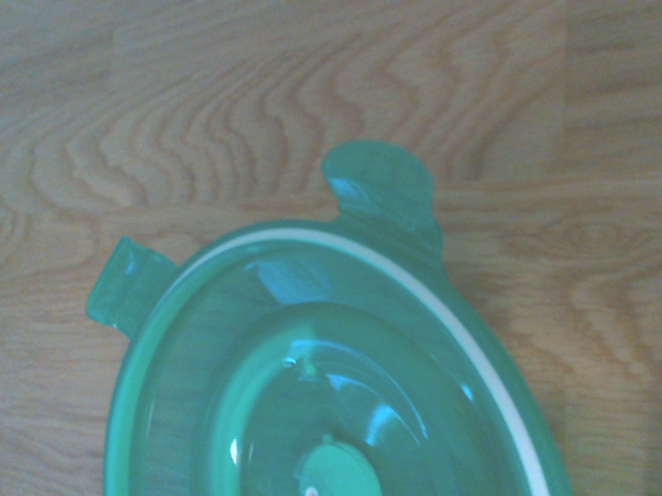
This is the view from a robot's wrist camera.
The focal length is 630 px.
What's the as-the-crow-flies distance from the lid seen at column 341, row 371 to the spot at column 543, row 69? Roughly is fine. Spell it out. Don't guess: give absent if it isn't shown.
ten centimetres
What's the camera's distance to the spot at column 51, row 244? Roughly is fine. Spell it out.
thirty centimetres
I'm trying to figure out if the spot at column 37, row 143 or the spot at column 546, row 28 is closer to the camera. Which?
the spot at column 546, row 28
